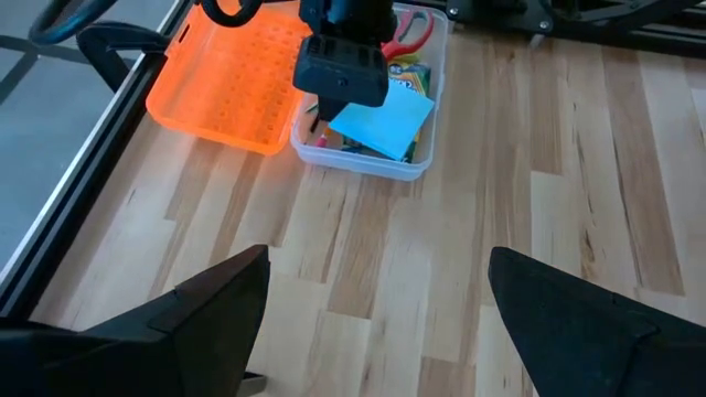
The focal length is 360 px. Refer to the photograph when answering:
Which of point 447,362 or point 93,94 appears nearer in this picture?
point 447,362

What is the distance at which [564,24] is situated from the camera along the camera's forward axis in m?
0.437

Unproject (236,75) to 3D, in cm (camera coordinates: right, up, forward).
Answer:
(-13.5, 14.4, 40.4)

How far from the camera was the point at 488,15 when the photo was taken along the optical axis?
440mm

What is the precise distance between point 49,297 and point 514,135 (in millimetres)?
468

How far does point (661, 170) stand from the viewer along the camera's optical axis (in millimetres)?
368

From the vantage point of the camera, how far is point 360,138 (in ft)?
1.122

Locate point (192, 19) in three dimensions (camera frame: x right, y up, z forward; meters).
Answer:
(-0.178, 0.200, 0.387)

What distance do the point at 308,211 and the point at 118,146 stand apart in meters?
0.208

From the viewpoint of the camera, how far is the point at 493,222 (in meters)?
0.341

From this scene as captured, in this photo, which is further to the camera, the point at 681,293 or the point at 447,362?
the point at 681,293

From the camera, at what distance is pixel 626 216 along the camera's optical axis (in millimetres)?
345

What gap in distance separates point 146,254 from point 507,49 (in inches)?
18.27

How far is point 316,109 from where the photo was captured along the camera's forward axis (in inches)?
14.94

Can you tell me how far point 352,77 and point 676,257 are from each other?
33.9 centimetres

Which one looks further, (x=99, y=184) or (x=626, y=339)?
(x=99, y=184)

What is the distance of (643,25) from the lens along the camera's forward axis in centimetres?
44.1

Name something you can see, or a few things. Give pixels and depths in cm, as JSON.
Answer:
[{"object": "yellow crayon box", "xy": [410, 77], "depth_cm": 37.9}]
